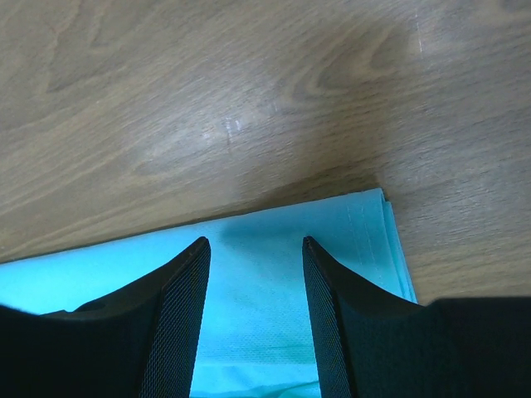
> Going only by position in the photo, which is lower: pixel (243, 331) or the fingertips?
Pixel (243, 331).
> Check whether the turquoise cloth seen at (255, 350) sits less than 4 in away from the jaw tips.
Yes.
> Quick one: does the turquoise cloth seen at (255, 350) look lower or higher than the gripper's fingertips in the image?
Lower.
